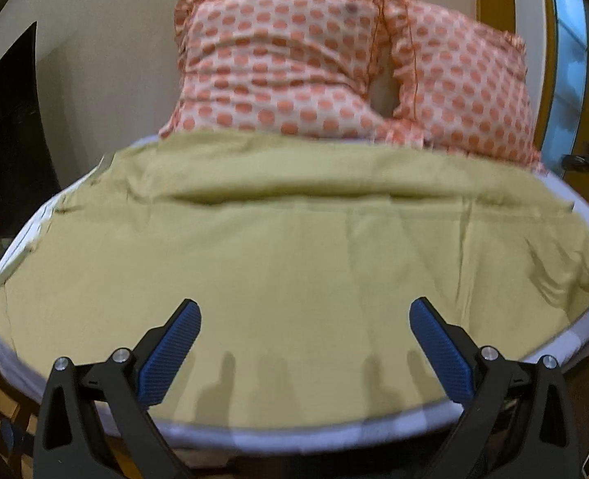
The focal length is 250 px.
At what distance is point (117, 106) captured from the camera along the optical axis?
1.654 ft

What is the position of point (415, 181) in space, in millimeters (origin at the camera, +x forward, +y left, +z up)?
(262, -140, 67)

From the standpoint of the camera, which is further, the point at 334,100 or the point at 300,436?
the point at 334,100

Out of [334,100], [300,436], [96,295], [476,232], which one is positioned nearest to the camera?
[300,436]

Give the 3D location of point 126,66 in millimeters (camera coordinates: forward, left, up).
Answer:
(436, 460, 454)

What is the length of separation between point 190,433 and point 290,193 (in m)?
0.223

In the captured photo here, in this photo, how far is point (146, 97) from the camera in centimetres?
50.5

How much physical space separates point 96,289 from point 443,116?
1.912 feet

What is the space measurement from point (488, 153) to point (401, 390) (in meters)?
0.530

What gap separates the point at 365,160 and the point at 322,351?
0.787 ft

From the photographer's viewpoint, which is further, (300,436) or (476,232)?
(476,232)

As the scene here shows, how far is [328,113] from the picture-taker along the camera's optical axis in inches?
15.51

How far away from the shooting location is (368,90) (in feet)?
1.701

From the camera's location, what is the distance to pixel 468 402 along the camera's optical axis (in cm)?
4.9

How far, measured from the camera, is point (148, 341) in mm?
75

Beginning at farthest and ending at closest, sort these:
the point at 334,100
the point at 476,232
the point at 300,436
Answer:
the point at 334,100
the point at 476,232
the point at 300,436

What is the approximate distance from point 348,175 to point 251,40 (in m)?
0.360

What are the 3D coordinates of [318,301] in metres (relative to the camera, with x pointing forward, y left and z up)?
(0.165, -0.016, -0.042)

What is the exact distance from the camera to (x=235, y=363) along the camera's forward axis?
0.130 m

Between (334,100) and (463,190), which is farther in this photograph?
(334,100)

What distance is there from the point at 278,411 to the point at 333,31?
22.59 inches

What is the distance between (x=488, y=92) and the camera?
13.13 inches

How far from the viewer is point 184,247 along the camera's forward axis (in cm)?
20.6
